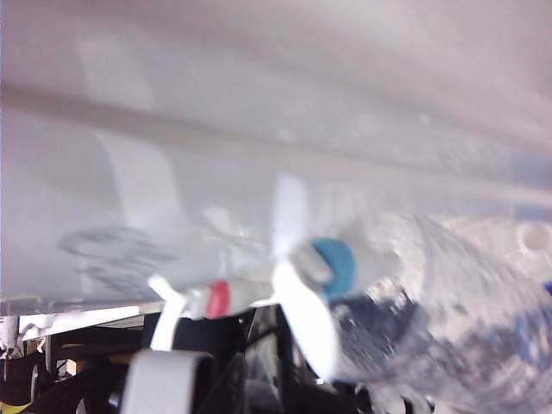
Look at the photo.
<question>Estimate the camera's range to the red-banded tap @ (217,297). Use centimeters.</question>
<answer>23.0</answer>
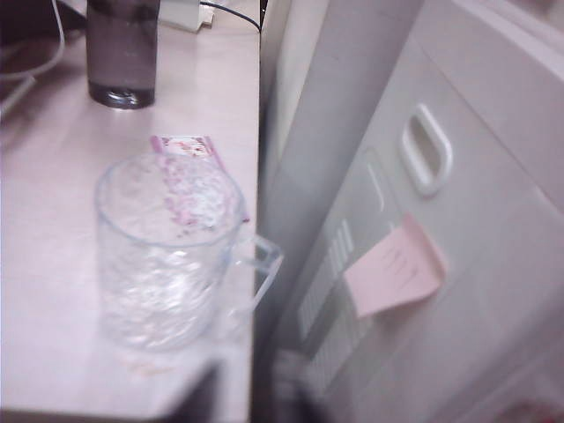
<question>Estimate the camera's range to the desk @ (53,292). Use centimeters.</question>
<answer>26.2</answer>
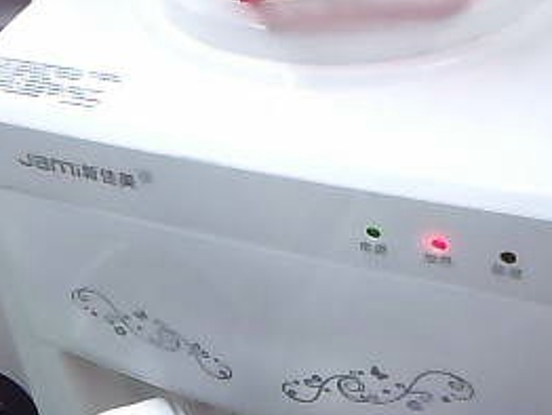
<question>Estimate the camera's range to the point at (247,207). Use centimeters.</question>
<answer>38.0</answer>
